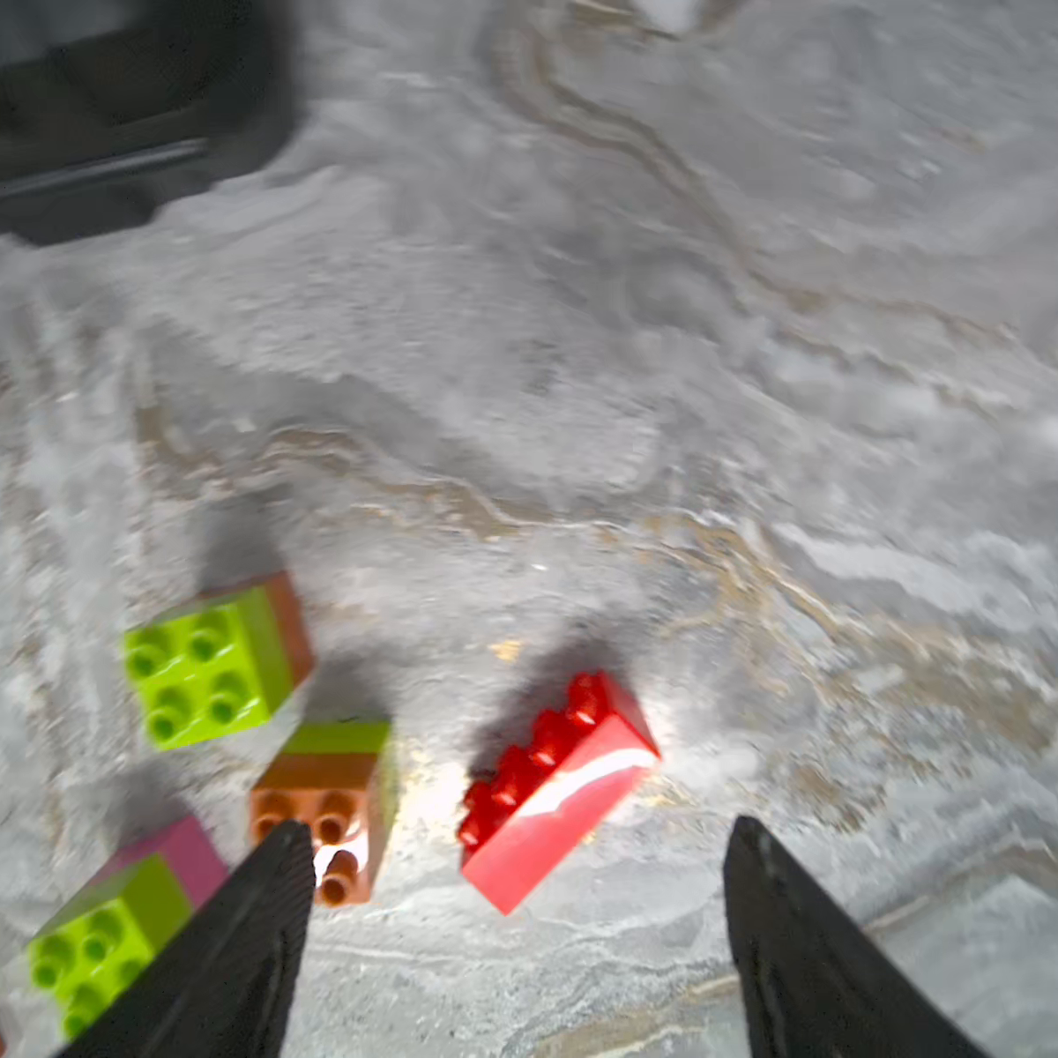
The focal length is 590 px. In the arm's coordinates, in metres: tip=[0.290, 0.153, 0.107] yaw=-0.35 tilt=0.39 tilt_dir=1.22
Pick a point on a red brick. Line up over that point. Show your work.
Red brick: pixel (558, 787)
Where the gripper would land: (527, 660)
Error right in the image ≈ 0.009 m
Error up in the image ≈ -0.024 m
Image right, in the arm's axes = (cos(yaw), sin(yaw)) = (cos(-0.35), sin(-0.35)) = (0.939, -0.343)
Image up, in the arm's axes = (-sin(yaw), cos(yaw)) = (0.343, 0.939)
Move = error right × image right + error up × image up = 0.009 × (0.939, -0.343) + (-0.024) × (0.343, 0.939) = (0.000, -0.026) m
New position = tip + move = (0.290, 0.153) + (0.000, -0.026) = (0.290, 0.127) m
Distance to move = √(0.000² + (-0.026)²) = 0.026 m
Lined up already (within 0.02 m)? 0.026 ≥ 0.02, so no
